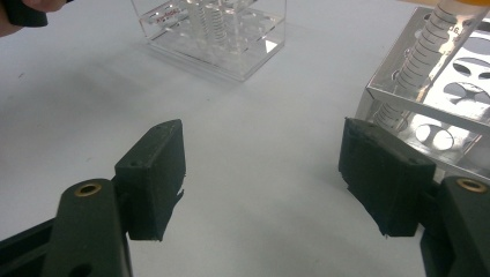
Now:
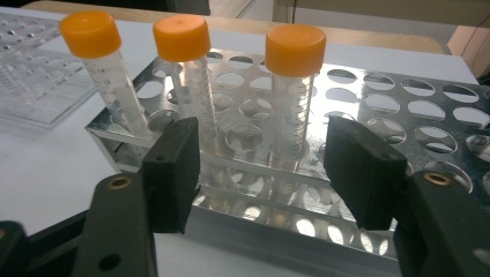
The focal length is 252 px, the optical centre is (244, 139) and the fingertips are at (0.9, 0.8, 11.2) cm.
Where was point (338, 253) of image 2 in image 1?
out of view
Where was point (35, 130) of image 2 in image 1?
[228, 81]
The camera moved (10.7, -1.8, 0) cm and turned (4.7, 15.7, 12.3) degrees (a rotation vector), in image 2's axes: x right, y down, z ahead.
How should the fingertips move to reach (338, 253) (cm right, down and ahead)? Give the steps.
Match in image 1: out of view, so can't triangulate
Depth by eye ≈ 15.8 cm
Right of the camera = (x − centre x) × depth ÷ focal length = (338 − 244) × 15.8 ÷ 252 = 5.9 cm
Down from the camera = (y − centre y) × depth ÷ focal length = (253 − 139) × 15.8 ÷ 252 = 7.1 cm
From the fingertips = (right, down, depth) − fingertips = (5.9, 7.1, 15.8) − (0.9, 0.8, 11.2) = (5.0, 6.3, 4.6) cm
If I closed now, would that point be between the fingertips? no
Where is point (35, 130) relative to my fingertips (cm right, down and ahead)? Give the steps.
Match in image 1: (228, 81)
Lens distortion: small
Without the rotation = (228, 81) rotated by (-4.7, -15.7, -12.3) degrees = (146, 112)
Shift in x = 146 − 35 = 111 px
Pixels from centre = 146 − 244 = -98 px
Depth = (focal length × move right − pixels from centre × move ahead) ÷ shift = (252 × 10.7 − (-98) × 0) ÷ 111 = (2696.4 − 0) ÷ 111 = 2696.4 ÷ 111 = 24.3 cm
Right of the camera ≈ -20.4 cm
Down from the camera ≈ -0.8 cm
From the fingertips = (right, down, depth) − fingertips = (-20.4, -0.8, 24.3) − (0.9, 0.8, 11.2) = (-21.3, -1.6, 13.1) cm
If I closed now, would that point be between the fingertips? no
